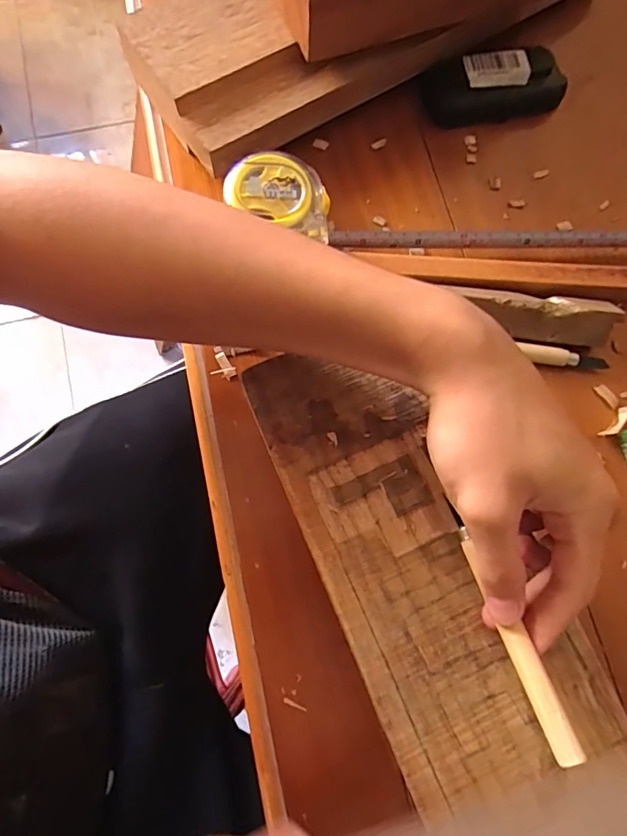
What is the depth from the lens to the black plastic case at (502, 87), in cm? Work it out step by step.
Opposite edges: (419, 96), (567, 78)
Actual size parallel to the image plane ≈ 11.5 cm
Apparent size = √((567 − 419)² + (96 − 78)²) = 149 px
Focal length ≈ 470 px
Depth = focal length × actual size ÷ apparent size = 470 × 11.5 ÷ 149 = 36.3 cm
